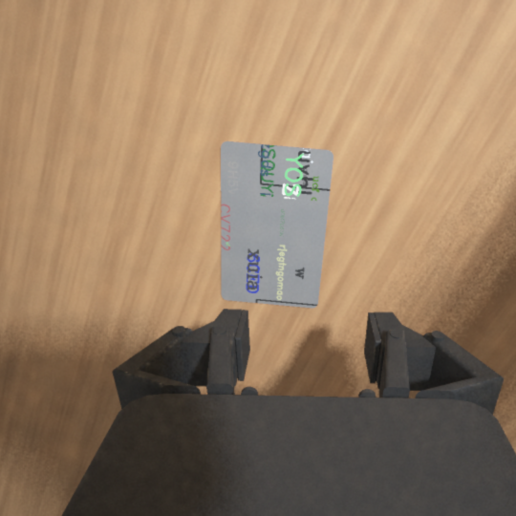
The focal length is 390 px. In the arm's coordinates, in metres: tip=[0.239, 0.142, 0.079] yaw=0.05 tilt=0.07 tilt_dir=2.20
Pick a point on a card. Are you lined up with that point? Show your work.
Card: at (273, 222)
Spot straight below the gripper: (311, 278)
Offset right in the image ≈ -0.019 m
Offset up in the image ≈ 0.031 m
Image right, in the arm's axes = (cos(yaw), sin(yaw)) = (cos(0.05), sin(0.05)) = (0.999, 0.050)
Image up, in the arm's axes = (-sin(yaw), cos(yaw)) = (-0.050, 0.999)
Move = offset right × image right + offset up × image up = -0.019 × (0.999, 0.050) + 0.031 × (-0.050, 0.999) = (-0.021, 0.030) m
Target = tip + move = (0.239, 0.142) + (-0.021, 0.030) = (0.218, 0.172) m
Distance to move = √((-0.021)² + 0.030²) = 0.037 m
Lined up (within 0.02 m)? 0.037 ≥ 0.02, so no
